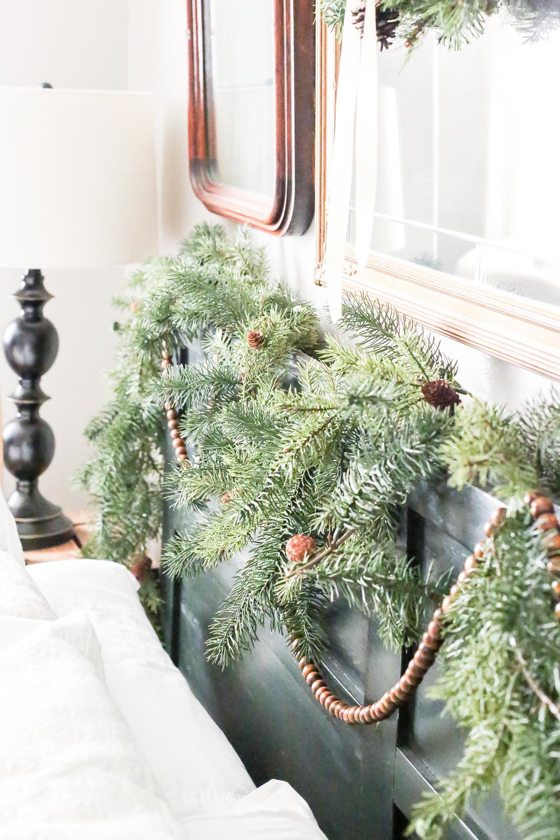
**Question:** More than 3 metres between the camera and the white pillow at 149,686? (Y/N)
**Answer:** N.

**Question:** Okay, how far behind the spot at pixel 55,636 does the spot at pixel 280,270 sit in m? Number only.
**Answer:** 0.72

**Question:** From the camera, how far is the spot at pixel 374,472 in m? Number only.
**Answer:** 1.74

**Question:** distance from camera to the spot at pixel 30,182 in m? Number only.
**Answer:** 3.08

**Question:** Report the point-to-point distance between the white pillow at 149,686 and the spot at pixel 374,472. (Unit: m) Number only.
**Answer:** 0.60

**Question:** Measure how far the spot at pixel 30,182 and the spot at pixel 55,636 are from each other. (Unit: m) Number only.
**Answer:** 1.56

